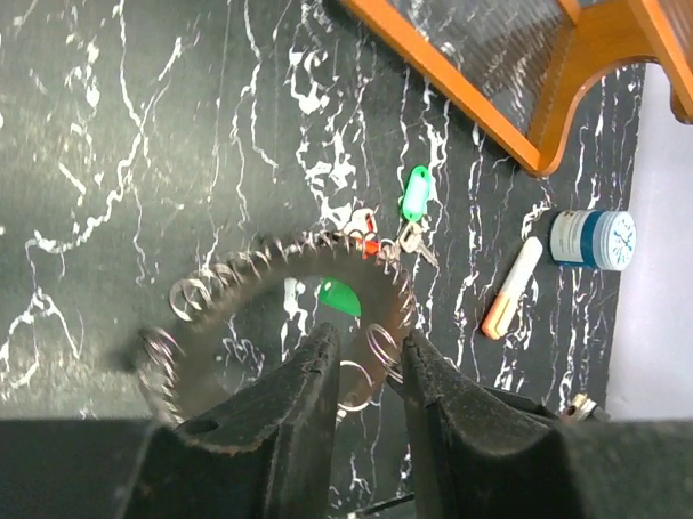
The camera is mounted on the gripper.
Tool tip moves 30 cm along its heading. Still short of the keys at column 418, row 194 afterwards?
no
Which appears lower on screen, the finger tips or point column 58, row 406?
point column 58, row 406
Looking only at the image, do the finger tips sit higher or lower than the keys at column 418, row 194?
lower
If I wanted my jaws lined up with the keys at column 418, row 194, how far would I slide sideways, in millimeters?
right 37 mm
